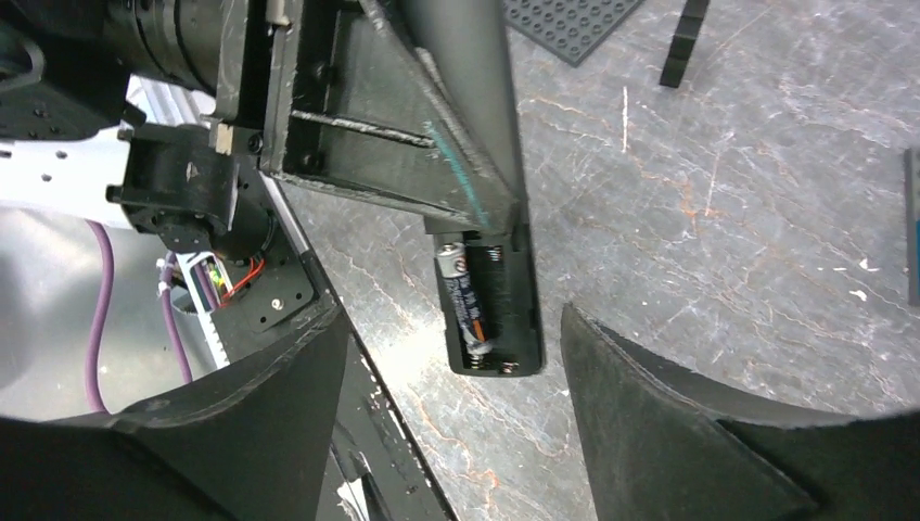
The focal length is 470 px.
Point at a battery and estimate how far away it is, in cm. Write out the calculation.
Position in the image: (451, 252)
Edge pixels: (448, 244), (479, 355)
Span in pixels = sqrt((479 - 448)**2 + (355 - 244)**2) = 115 px
Real span ~ 4.2 cm
Depth = focal length * real span / span in pixels = 470 * 4.2 / 115 = 17.2 cm
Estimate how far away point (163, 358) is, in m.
0.45
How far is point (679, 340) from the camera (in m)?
0.37
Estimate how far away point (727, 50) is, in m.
0.43
